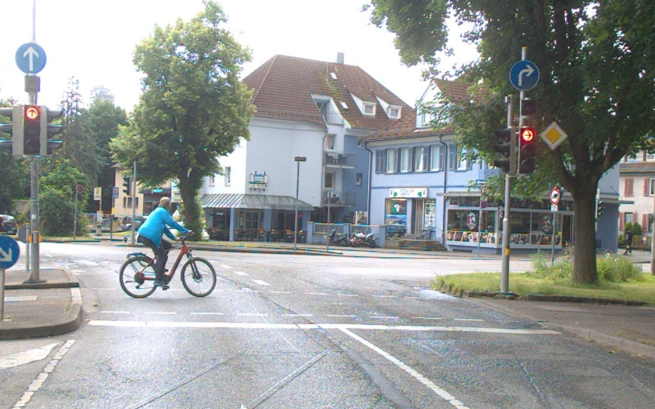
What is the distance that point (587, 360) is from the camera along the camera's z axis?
9.95m

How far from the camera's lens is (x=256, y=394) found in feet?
24.3

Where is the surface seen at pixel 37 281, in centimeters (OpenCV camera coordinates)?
(-573, 144, 1696)

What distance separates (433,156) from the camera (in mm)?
57445

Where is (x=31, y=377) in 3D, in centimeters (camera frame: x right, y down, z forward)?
(-276, 154, 799)

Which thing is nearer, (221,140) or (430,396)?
(430,396)

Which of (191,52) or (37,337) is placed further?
(191,52)

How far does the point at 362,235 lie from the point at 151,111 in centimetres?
1882

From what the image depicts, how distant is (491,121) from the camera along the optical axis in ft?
72.2

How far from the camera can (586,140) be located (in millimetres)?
21367

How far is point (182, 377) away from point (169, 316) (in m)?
4.65

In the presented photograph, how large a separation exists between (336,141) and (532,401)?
61157 mm

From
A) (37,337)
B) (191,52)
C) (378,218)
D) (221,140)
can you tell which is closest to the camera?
(37,337)

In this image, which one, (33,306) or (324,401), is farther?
(33,306)

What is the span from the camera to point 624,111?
67.7ft

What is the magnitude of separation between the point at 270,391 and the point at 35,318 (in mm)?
4776

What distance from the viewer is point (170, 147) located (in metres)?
43.8

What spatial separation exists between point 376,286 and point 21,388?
13.6m

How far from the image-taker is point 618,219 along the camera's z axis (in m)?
71.1

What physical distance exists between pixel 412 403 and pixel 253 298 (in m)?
8.97

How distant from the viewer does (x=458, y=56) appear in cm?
2632

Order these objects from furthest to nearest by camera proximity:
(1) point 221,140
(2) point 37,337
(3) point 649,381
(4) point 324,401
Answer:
(1) point 221,140, (2) point 37,337, (3) point 649,381, (4) point 324,401

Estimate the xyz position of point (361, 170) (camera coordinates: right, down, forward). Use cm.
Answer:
(276, -261, 6941)
